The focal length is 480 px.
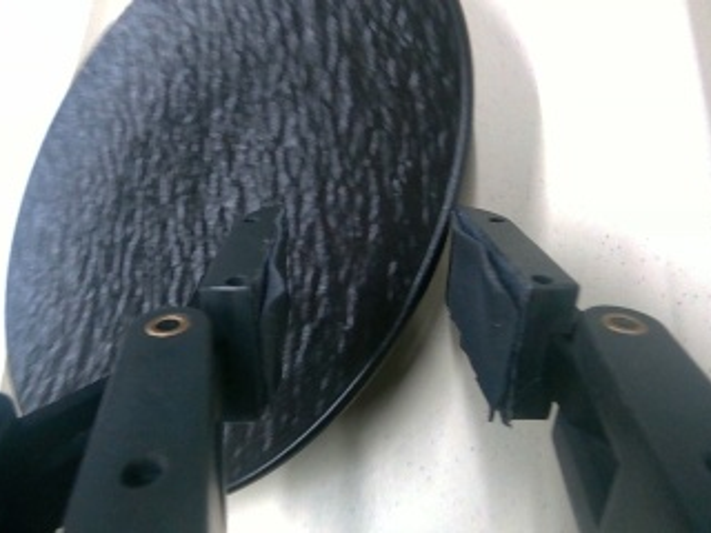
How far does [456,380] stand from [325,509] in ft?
0.17

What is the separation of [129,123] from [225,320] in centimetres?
16.4

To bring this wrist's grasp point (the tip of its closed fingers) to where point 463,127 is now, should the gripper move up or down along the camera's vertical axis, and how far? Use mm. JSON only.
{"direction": "up", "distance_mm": 31}

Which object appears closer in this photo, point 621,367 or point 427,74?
point 621,367

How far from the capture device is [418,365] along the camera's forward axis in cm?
12.7

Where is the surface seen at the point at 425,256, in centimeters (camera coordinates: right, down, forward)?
(1.7, -0.2, 12.0)

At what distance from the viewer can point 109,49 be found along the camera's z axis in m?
0.22

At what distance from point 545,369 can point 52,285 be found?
0.20 m

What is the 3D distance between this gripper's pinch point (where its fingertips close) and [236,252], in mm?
29

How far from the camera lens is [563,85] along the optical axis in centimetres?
12.8

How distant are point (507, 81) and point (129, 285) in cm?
14.8

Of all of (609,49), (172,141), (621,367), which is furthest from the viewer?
(172,141)

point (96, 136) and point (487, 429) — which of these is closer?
point (487, 429)

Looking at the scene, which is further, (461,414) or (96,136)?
(96,136)

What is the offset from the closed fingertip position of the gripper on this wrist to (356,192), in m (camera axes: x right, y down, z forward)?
(-0.001, -0.017, 0.031)

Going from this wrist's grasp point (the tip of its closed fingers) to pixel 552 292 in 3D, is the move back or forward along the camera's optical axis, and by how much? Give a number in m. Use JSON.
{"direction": "back", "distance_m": 0.033}

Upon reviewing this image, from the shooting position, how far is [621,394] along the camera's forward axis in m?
0.06

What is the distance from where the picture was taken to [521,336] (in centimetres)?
7.7

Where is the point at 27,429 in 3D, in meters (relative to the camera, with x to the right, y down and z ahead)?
(-0.044, 0.022, 0.063)

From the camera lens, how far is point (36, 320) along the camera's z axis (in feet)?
0.65

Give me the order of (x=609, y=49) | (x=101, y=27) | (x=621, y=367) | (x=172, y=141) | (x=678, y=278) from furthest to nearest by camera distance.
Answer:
1. (x=101, y=27)
2. (x=172, y=141)
3. (x=609, y=49)
4. (x=678, y=278)
5. (x=621, y=367)

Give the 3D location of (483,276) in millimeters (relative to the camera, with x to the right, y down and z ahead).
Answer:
(23, 2, 88)

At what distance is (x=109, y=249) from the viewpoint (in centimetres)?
19.0

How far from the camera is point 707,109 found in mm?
109

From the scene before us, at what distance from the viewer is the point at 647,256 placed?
4.25 inches

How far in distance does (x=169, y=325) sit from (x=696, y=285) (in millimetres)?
104
